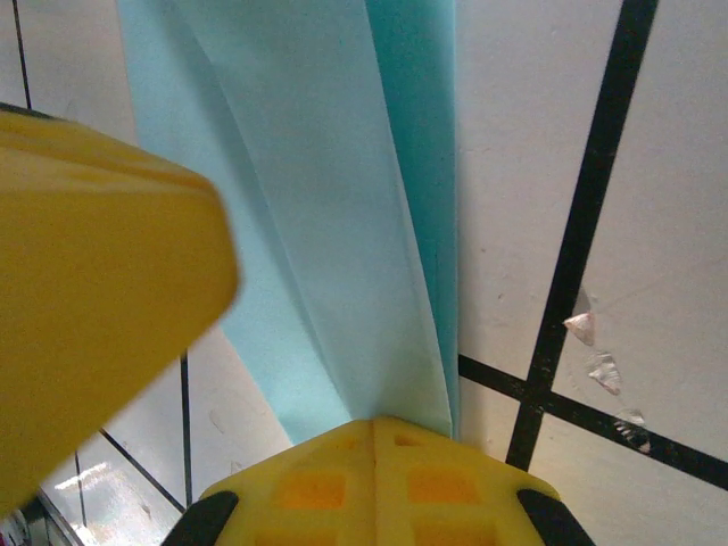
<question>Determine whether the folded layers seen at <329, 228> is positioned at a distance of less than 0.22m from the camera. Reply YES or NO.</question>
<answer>YES</answer>
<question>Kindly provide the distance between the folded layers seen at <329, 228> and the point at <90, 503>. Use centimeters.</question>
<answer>22.8cm</answer>
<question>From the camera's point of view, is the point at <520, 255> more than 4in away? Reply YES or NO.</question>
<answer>NO</answer>
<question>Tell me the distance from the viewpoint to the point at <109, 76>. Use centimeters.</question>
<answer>13.1cm</answer>
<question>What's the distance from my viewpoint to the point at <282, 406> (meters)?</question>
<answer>0.113m</answer>
